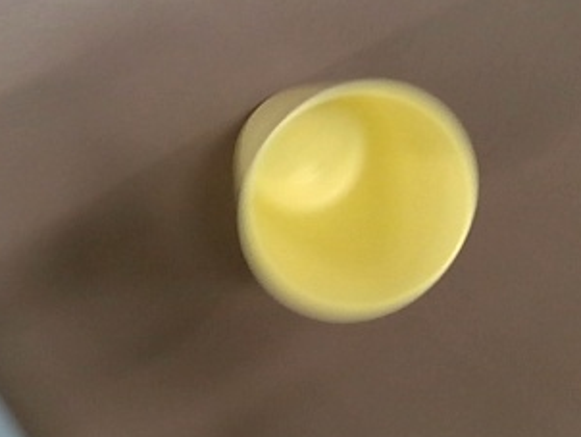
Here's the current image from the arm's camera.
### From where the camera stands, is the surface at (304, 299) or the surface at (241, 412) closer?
The surface at (304, 299)

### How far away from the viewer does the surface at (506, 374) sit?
37.4 cm

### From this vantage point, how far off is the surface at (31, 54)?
28.3 cm

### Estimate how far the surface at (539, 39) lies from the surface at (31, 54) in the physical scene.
21.2 cm

